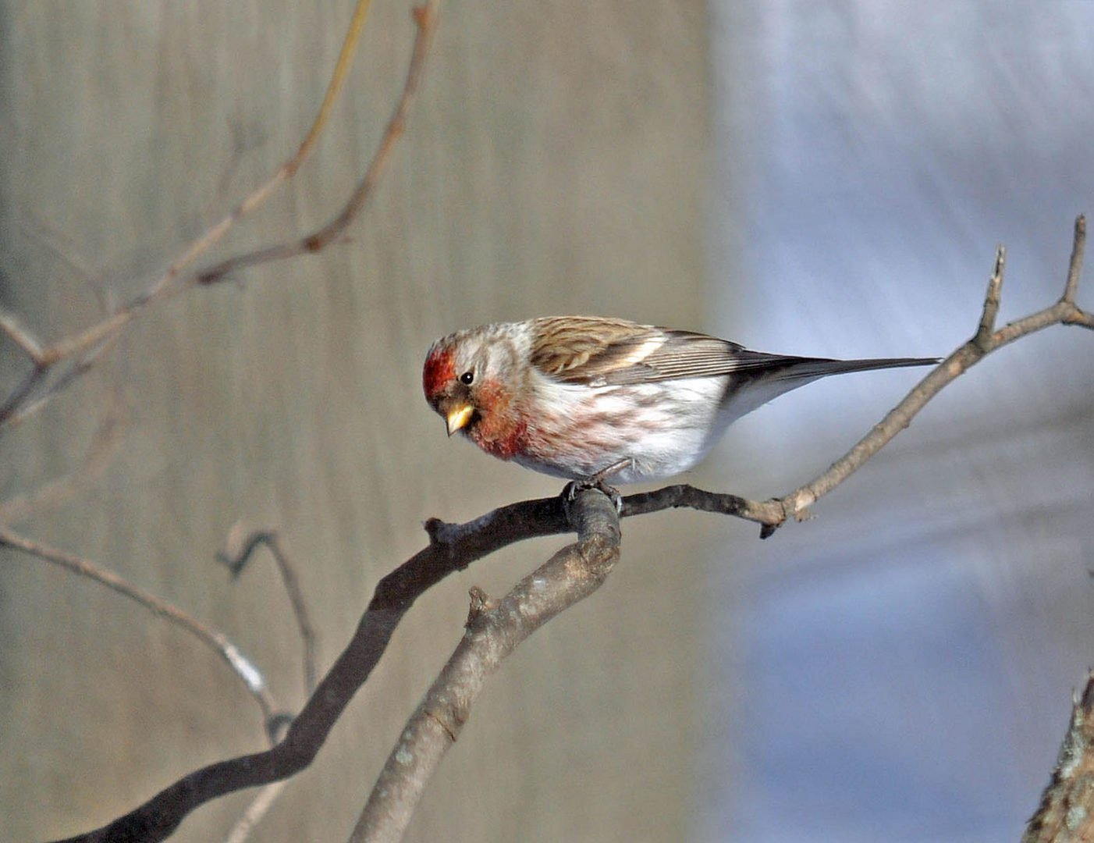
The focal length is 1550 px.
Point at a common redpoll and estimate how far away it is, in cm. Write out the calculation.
Pixel: (606, 391)
Edge pixels: (427, 396), (935, 361)
Size in pixels = √((935 − 427)² + (396 − 361)²) = 509 px
True size ≈ 12.3 cm
Distance = focal length × true size / size in pixels = 1550 × 12.3 / 509 = 37.5 cm
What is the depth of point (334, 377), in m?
0.401
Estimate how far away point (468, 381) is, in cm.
36.8
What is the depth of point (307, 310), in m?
0.401
